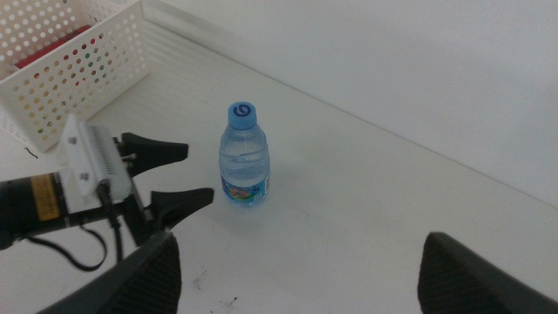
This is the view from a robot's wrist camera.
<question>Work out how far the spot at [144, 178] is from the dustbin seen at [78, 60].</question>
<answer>roughly 190 mm</answer>
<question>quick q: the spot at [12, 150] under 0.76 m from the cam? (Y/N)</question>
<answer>Y</answer>
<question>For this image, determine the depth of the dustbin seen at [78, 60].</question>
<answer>The dustbin seen at [78, 60] sits about 564 mm away.</answer>
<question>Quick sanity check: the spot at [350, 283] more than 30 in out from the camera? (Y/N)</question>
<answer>N</answer>
